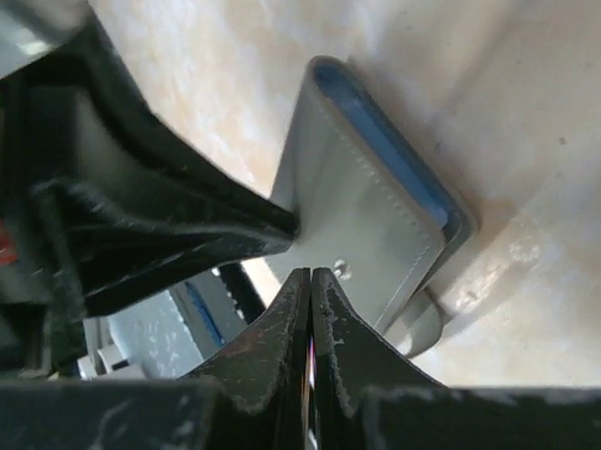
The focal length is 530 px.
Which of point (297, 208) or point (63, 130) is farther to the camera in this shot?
point (297, 208)

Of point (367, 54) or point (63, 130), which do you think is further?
point (367, 54)

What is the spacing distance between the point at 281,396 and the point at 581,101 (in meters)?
0.094

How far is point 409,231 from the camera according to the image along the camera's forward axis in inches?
5.84

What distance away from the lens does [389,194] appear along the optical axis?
0.492ft

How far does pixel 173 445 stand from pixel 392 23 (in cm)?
14.6

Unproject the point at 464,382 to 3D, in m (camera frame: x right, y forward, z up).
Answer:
(0.057, 0.183, -0.054)

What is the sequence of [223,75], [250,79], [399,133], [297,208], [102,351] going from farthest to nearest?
[102,351]
[223,75]
[250,79]
[297,208]
[399,133]

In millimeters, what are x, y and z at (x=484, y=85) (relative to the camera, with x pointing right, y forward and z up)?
(48, 134, 36)

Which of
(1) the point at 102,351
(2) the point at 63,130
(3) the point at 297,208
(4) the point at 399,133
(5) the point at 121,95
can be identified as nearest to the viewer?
(2) the point at 63,130

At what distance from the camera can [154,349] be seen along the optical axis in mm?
600

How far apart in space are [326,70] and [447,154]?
0.048 metres

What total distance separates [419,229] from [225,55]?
0.146 m

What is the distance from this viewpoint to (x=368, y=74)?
0.555 feet

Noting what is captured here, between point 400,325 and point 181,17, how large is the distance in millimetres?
194

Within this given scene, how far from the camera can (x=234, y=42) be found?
0.771 ft

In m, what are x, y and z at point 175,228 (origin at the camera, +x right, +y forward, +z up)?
(-0.035, 0.154, -0.001)

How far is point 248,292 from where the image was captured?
33.4cm

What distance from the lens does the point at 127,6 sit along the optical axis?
13.18 inches

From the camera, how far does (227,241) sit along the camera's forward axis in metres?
0.191

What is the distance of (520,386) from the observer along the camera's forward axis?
16.1 centimetres

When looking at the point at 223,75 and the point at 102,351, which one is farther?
the point at 102,351

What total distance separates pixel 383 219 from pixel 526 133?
0.047 meters
